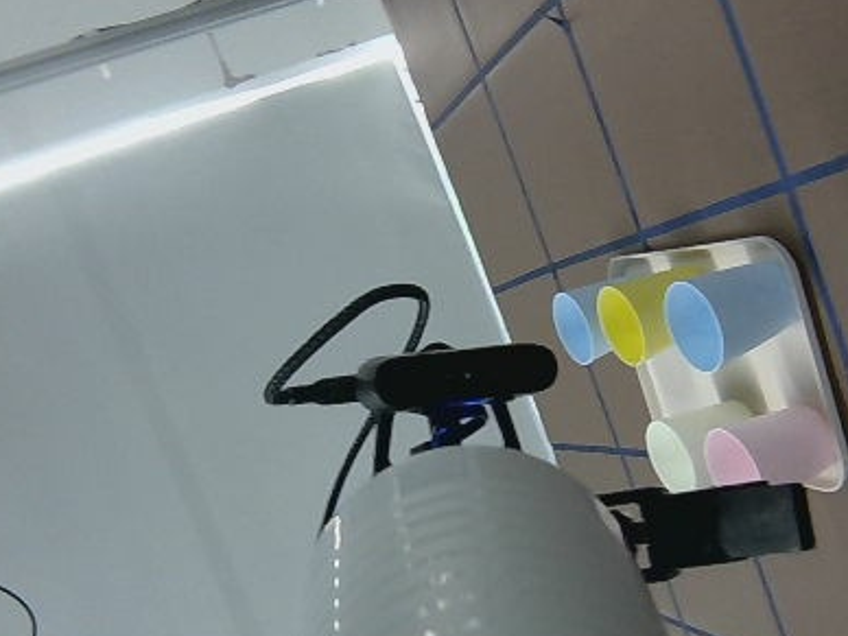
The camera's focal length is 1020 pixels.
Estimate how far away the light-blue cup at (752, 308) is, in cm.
79.9
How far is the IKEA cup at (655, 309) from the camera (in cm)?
92.1
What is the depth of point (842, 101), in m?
0.675
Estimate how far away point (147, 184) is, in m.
1.756
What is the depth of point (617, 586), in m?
0.163
